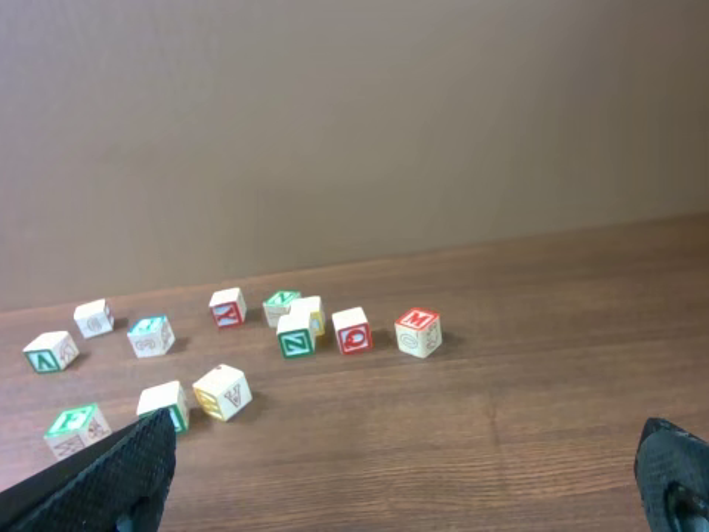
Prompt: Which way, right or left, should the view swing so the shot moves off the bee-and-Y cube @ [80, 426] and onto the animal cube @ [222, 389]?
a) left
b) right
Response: b)

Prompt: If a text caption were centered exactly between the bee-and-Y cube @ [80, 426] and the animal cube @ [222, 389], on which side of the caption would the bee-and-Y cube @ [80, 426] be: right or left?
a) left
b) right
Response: a)

